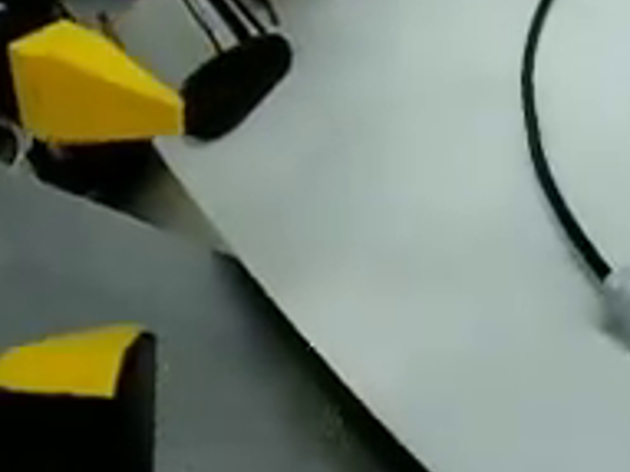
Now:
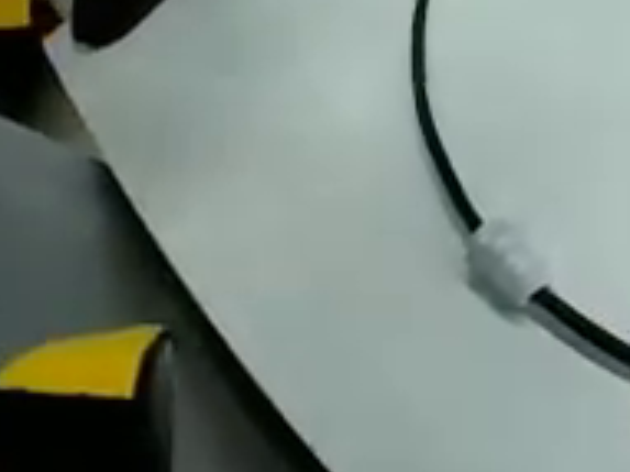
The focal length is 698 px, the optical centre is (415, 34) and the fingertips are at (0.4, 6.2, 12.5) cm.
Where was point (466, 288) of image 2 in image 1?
[599, 333]
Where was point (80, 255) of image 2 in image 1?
[216, 343]
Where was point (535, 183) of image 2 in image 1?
out of view
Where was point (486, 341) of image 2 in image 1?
[619, 381]
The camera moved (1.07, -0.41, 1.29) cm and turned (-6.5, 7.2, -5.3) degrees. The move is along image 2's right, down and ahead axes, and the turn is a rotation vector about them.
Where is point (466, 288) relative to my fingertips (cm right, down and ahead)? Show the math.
Match in image 1: (599, 333)
Lens distortion: too large to triangulate
Depth by eye ≈ 24.5 cm
Right of the camera ≈ 1.9 cm
Down from the camera ≈ 9.4 cm
From the fingertips = (right, down, depth) - fingertips = (1.9, 9.4, 24.5) - (0.4, 6.2, 12.5) = (1.5, 3.2, 12.0) cm
Between the fingers? no
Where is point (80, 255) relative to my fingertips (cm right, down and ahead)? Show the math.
Match in image 1: (216, 343)
Lens distortion: too large to triangulate
Depth by eye ≈ 30.0 cm
Right of the camera ≈ -16.3 cm
Down from the camera ≈ 10.8 cm
From the fingertips = (right, down, depth) - fingertips = (-16.3, 10.8, 30.0) - (0.4, 6.2, 12.5) = (-16.7, 4.6, 17.5) cm
Between the fingers? no
